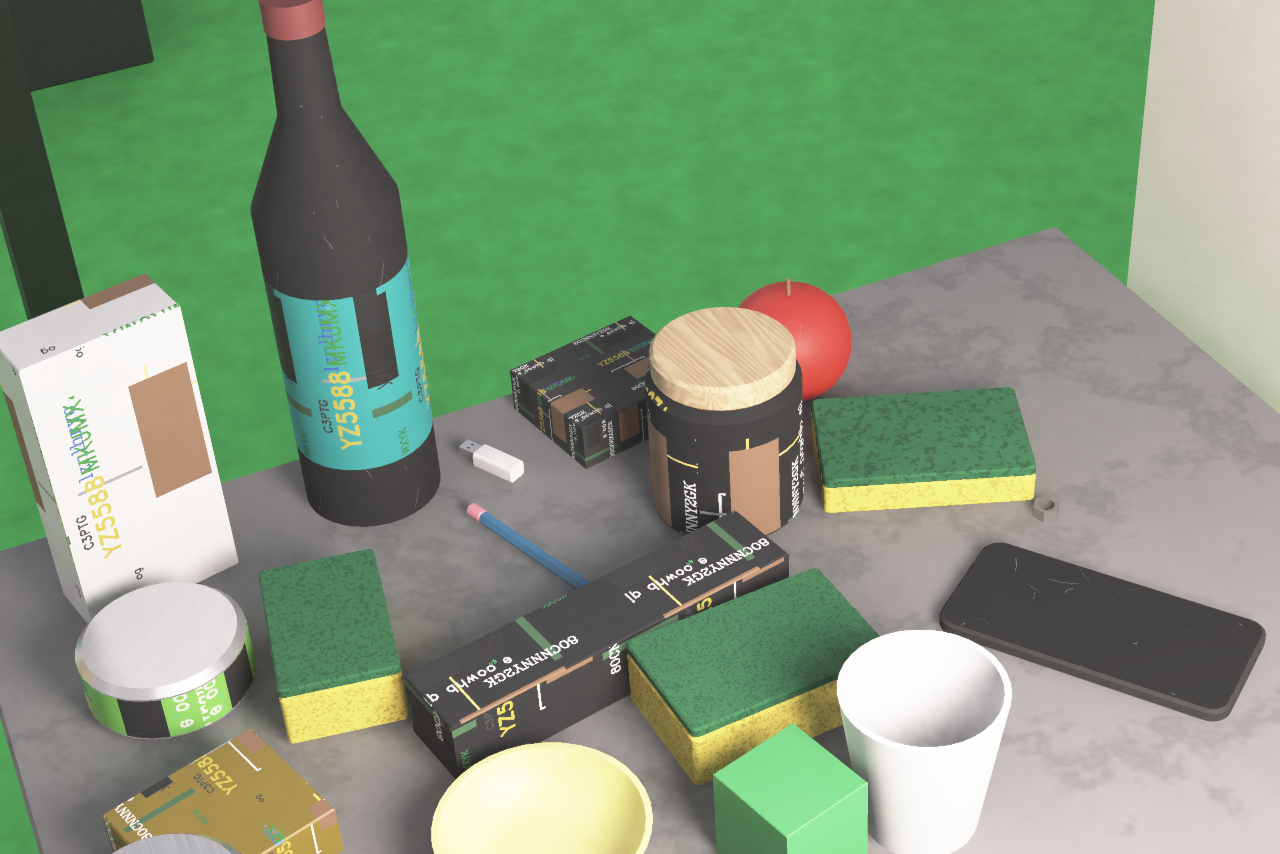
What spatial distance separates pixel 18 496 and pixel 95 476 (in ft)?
5.155

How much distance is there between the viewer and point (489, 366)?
2707mm

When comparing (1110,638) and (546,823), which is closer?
(546,823)

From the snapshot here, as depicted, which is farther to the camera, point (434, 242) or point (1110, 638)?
point (434, 242)

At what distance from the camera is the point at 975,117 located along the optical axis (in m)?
3.146

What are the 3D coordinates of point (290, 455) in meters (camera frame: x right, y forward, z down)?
(-0.429, 2.581, 0.035)

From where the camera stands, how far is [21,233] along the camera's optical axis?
7.443ft

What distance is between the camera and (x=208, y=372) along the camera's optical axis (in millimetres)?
2732

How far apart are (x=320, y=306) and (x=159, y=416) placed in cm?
9.8

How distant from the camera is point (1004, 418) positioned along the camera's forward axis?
1161 millimetres

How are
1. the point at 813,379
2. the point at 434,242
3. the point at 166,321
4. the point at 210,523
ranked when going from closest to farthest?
1. the point at 166,321
2. the point at 210,523
3. the point at 813,379
4. the point at 434,242

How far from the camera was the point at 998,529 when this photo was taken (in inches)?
44.26

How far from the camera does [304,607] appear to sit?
105.0 centimetres

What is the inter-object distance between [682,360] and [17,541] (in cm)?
159.6

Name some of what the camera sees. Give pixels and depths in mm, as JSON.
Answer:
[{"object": "can", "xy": [165, 660], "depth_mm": 1029}]

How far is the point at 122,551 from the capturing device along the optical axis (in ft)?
3.560

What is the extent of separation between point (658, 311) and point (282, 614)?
69.58 inches

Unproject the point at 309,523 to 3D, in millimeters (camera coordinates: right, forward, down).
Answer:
(-183, 1162, 53)
